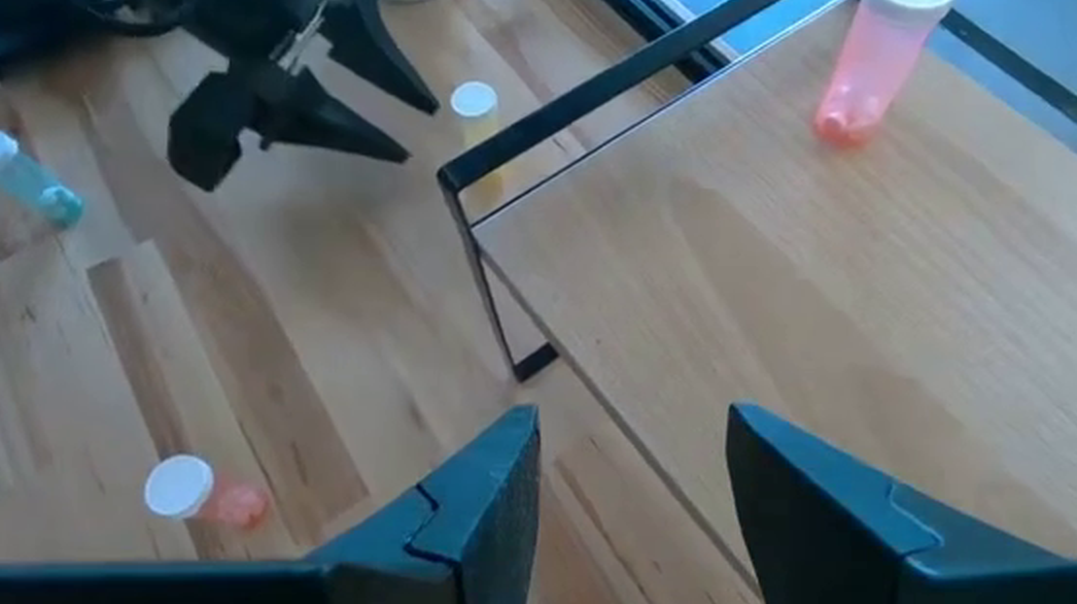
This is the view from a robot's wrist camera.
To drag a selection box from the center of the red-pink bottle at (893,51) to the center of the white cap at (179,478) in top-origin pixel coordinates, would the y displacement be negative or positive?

positive

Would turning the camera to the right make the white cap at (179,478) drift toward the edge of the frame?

yes

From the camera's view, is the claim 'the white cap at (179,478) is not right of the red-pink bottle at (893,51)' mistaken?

no

